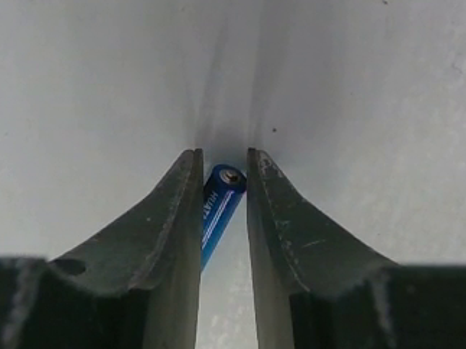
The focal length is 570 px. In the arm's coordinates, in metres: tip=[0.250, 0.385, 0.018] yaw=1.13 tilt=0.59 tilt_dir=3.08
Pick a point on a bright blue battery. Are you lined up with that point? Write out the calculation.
Bright blue battery: pixel (225, 188)
Going straight down, the gripper lands at: (227, 159)
Gap right in the image ≈ 0.000 m
Gap up in the image ≈ -0.008 m
Image right, in the arm's axes = (cos(yaw), sin(yaw)) = (cos(1.13), sin(1.13)) = (0.427, 0.904)
Image up, in the arm's axes = (-sin(yaw), cos(yaw)) = (-0.904, 0.427)
Move = gap right × image right + gap up × image up = 0.000 × (0.427, 0.904) + (-0.008) × (-0.904, 0.427) = (0.007, -0.003) m
Target = tip + move = (0.250, 0.385) + (0.007, -0.003) = (0.257, 0.382) m
Distance to move = √(0.007² + (-0.003)²) = 0.008 m
Lined up (within 0.02 m)? 0.008 < 0.02, so yes
